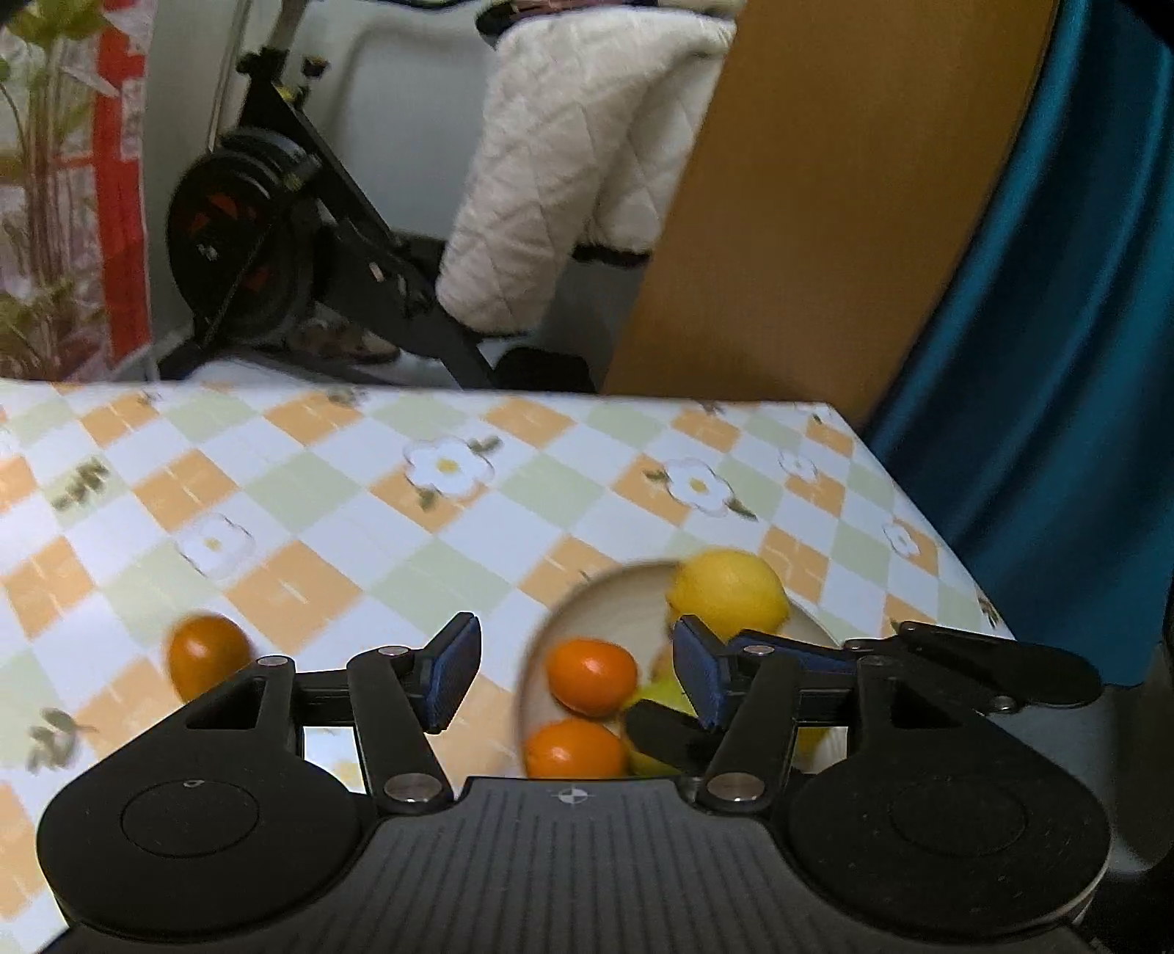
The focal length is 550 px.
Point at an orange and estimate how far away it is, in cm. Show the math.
Location: (593, 677)
Edges: (547, 677), (637, 677)
Size in the image = 637 - 547 = 90 px
Physical size ~ 3.9 cm
Depth = focal length * physical size / size in the image = 550 * 3.9 / 90 = 23.8 cm
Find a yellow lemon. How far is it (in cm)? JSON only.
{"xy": [731, 591], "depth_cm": 25.3}
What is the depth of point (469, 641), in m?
0.134
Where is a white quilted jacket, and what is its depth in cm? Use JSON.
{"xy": [596, 100], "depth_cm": 52.7}
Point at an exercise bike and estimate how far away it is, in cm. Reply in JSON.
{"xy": [271, 227], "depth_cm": 85.2}
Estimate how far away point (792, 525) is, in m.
0.392
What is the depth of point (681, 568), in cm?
28.9
